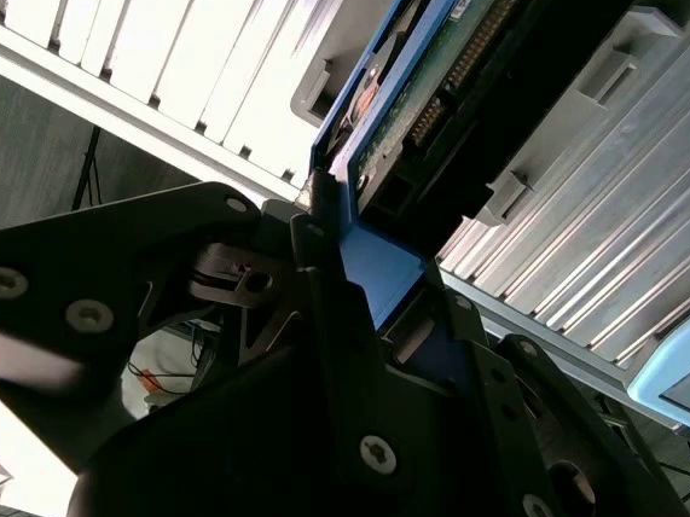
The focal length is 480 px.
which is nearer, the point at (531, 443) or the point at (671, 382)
the point at (531, 443)
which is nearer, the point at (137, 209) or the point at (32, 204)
the point at (137, 209)
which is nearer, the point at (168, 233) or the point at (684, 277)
the point at (168, 233)
